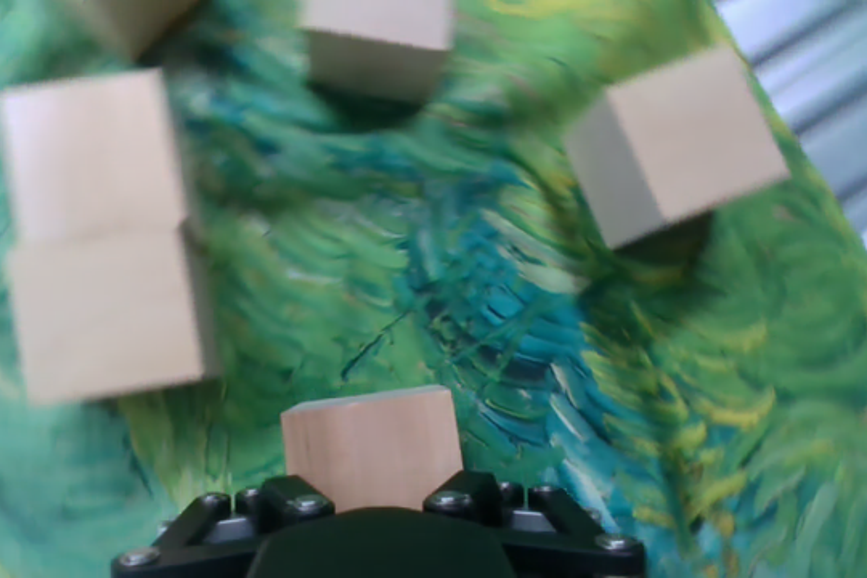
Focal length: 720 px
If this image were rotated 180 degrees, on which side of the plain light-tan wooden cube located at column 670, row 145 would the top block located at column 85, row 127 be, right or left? right
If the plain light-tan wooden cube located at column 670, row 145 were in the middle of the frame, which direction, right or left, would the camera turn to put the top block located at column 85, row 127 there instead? left
